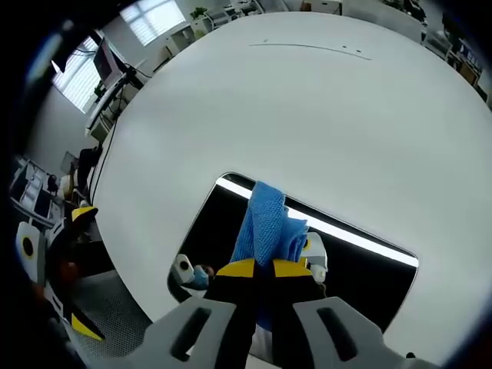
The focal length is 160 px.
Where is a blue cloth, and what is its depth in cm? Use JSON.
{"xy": [270, 236], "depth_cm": 9.8}
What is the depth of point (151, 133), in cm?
26.2
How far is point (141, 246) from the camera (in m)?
0.176
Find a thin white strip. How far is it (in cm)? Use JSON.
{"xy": [330, 230], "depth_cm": 12.3}
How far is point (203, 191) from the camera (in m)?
0.176
